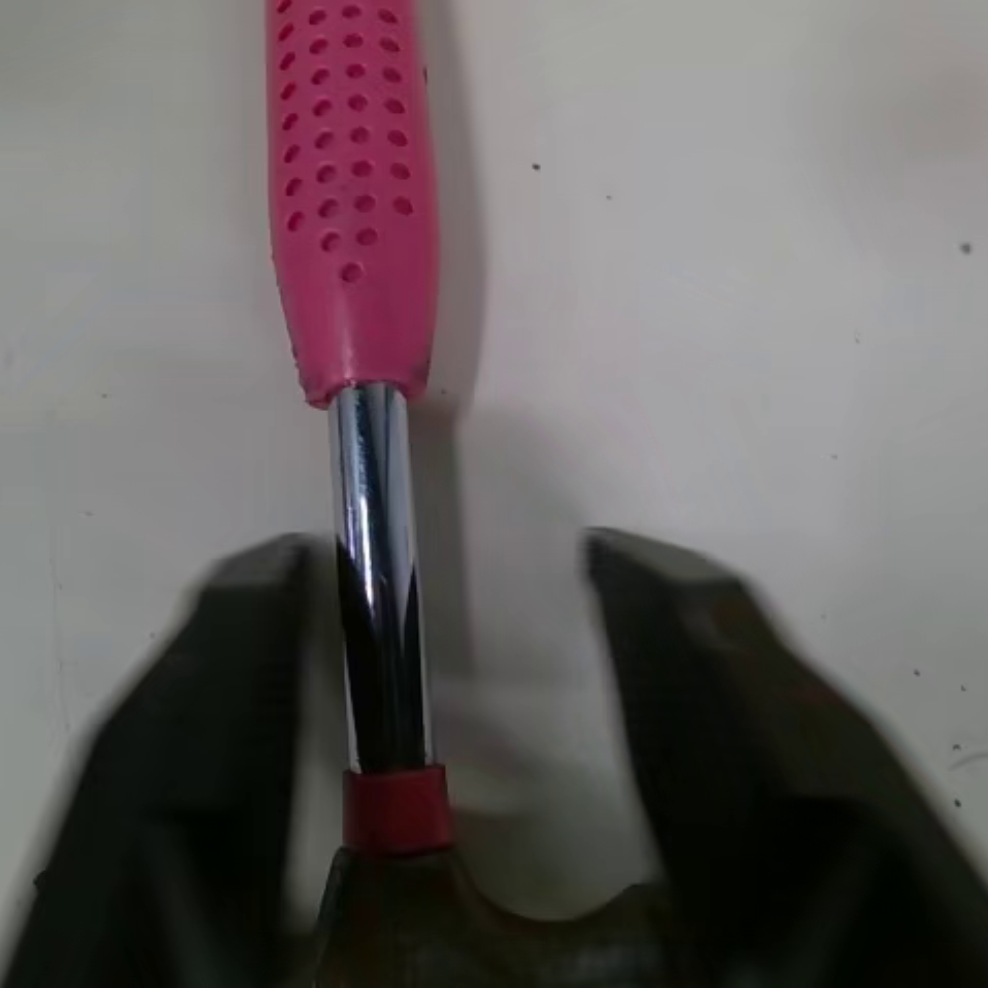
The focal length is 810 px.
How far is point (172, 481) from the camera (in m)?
0.106
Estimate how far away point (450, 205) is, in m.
0.113
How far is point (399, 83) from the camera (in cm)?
11.5
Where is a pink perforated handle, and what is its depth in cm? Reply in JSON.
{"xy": [355, 229], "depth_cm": 10.9}
